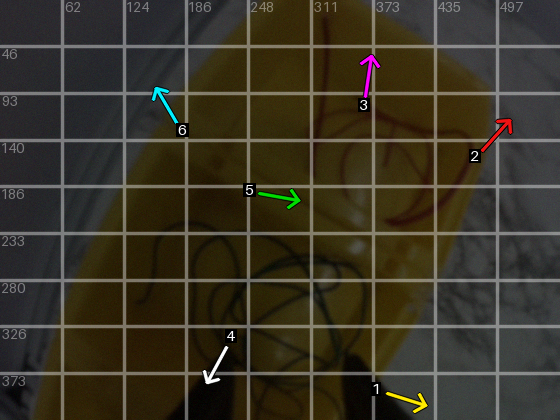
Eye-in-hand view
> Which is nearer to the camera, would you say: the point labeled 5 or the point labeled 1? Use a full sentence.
Of the point labeled 5 and the point labeled 1, the camera is closer to the point labeled 5.
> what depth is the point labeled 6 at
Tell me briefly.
The point labeled 6 is at a depth of 20.9 cm.
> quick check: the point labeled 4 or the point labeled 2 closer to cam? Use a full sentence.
Weighing the point labeled 4 against the point labeled 2 for camera distance, the nearer is the point labeled 4.
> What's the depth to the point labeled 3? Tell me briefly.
The depth at the point labeled 3 is 16.3 cm.
